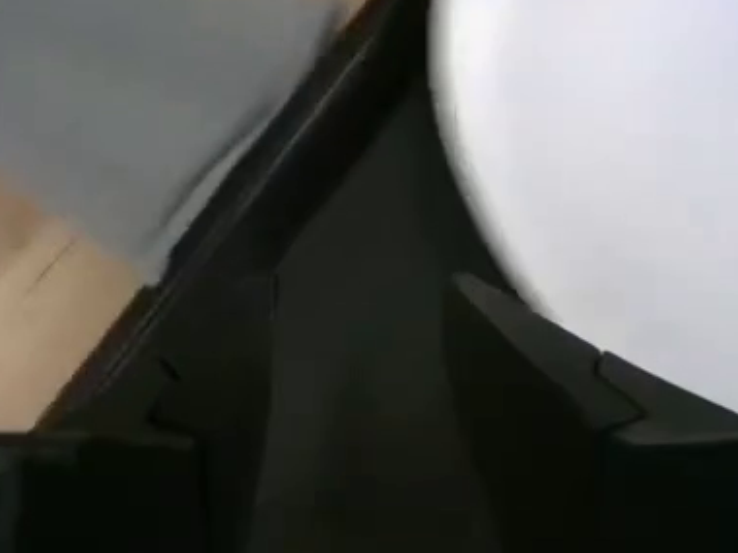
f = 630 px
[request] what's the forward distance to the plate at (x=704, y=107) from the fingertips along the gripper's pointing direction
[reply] approx. 0.087 meters
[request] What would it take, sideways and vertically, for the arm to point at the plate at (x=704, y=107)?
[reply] right 0.105 meters, up 0.017 meters
